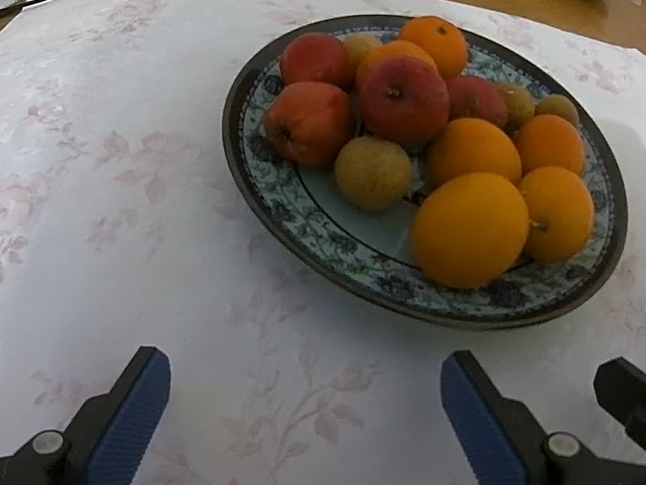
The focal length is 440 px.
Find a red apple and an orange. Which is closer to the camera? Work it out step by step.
Red apple: at (311, 120), depth ≈ 14.5 cm
Orange: at (469, 229), depth ≈ 11.9 cm
Compare the depths: 11.9 < 14.5
Answer: orange
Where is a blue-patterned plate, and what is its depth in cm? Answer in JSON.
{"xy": [354, 248], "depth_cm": 14.5}
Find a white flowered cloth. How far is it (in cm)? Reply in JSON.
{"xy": [57, 219], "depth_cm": 15.4}
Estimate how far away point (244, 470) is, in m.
0.112
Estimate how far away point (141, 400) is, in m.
0.093
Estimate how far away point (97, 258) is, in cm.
14.5
